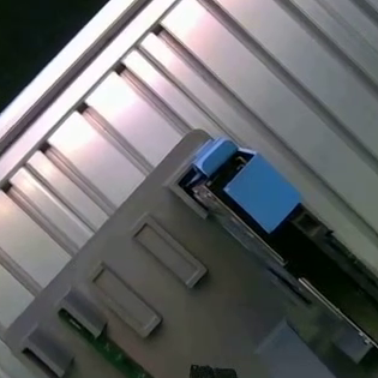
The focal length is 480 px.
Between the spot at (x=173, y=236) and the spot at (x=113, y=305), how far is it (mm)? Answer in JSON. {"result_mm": 63}
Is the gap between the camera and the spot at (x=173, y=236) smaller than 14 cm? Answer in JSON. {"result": false}
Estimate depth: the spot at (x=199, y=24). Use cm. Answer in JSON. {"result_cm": 34.5}
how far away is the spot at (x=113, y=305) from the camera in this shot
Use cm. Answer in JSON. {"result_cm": 32.6}
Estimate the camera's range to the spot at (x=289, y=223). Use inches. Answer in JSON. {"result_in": 7.6}
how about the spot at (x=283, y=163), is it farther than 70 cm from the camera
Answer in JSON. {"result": false}
